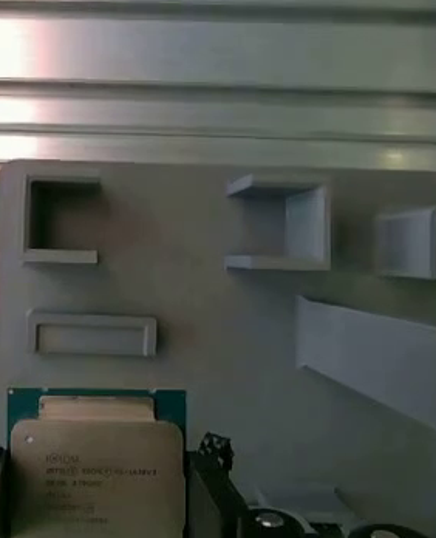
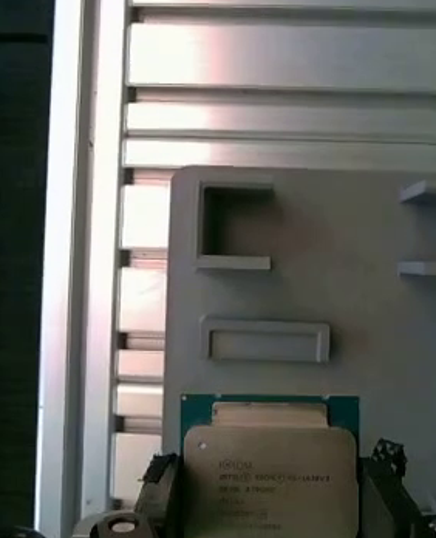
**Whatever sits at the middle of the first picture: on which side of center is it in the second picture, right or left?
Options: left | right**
right

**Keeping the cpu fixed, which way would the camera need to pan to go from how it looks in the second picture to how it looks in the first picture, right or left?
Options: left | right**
right

